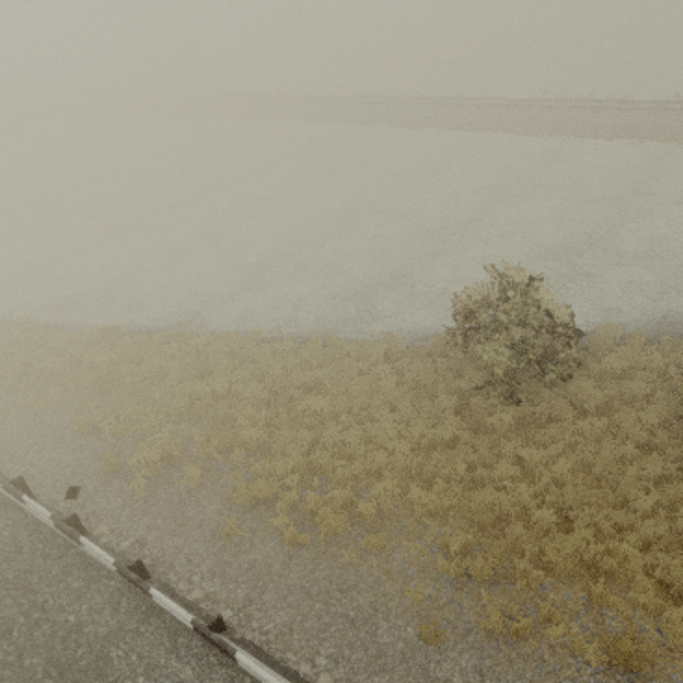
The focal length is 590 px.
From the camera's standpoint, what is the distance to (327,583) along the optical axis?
10.9 m

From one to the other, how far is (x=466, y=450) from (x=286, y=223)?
667 inches

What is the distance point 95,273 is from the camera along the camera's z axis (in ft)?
84.5

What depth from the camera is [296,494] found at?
12363 mm

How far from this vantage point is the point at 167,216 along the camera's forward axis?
101 feet

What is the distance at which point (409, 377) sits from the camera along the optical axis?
15110 millimetres

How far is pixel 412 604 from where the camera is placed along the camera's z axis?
33.7 feet

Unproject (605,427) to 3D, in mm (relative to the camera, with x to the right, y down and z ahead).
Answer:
(5669, 1816, 12337)

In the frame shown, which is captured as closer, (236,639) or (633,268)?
(236,639)

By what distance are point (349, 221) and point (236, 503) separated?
1577cm

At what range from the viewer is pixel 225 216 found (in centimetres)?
2927

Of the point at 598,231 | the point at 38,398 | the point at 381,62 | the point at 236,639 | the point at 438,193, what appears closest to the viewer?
the point at 236,639

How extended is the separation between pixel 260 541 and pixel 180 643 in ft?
7.14

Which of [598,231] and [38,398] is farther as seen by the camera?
[598,231]

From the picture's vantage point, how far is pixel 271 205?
29.5m

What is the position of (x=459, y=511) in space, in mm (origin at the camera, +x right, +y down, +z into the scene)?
(2354, 3282, 11759)

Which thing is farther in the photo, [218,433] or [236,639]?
[218,433]

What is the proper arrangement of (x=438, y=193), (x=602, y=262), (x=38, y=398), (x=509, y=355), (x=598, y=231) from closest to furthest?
1. (x=509, y=355)
2. (x=38, y=398)
3. (x=602, y=262)
4. (x=598, y=231)
5. (x=438, y=193)
